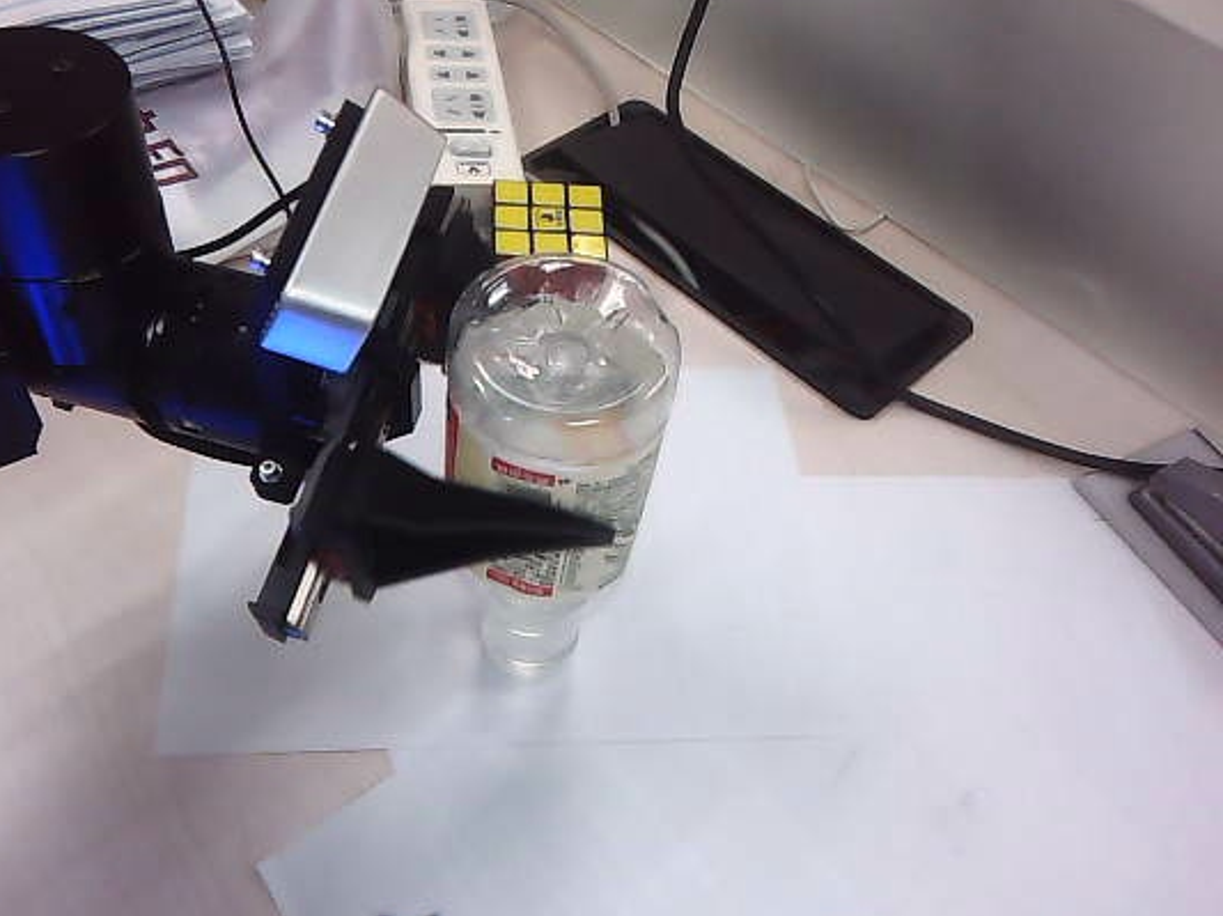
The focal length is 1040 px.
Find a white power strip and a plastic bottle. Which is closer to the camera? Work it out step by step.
White power strip: pixel (455, 81), depth ≈ 61.5 cm
Plastic bottle: pixel (563, 347), depth ≈ 29.0 cm
Compare the depths: 29.0 < 61.5
Closer to the camera: plastic bottle
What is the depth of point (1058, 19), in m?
0.513
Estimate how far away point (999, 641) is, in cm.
47.9
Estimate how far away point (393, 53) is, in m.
0.615
